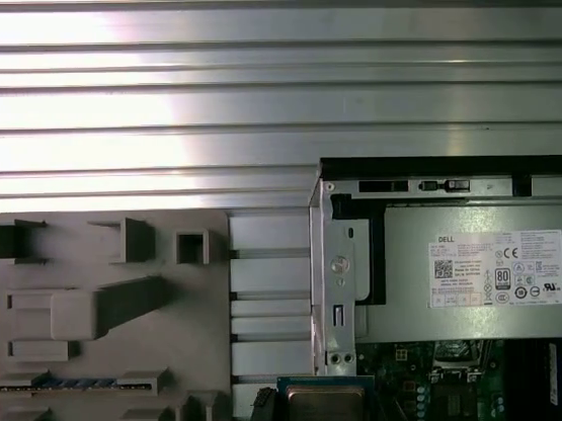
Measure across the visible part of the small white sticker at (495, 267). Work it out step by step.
Physical span ≈ 4.1 cm
Edges: (494, 232), (497, 304)
Apparent span = √((497 - 494)² + (304 - 232)²) = 72 px
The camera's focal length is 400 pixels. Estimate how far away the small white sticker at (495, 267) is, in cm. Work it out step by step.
Depth = focal length × physical span / apparent span = 400 × 4.1 / 72 = 22.8 cm
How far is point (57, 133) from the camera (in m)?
0.380
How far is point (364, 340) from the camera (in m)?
0.225
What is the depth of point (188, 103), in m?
0.382
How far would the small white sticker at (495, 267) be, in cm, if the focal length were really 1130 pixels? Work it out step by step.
Depth = focal length × physical span / apparent span = 1130 × 4.1 / 72 = 64.3 cm
